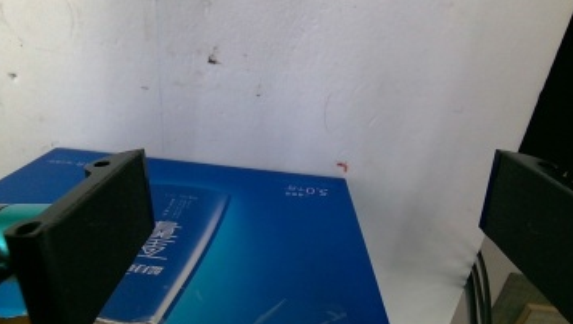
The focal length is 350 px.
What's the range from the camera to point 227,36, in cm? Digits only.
24.8
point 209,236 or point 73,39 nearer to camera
point 209,236
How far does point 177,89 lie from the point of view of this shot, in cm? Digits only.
26.3
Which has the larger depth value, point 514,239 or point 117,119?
point 117,119
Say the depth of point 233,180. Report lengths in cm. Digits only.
26.7
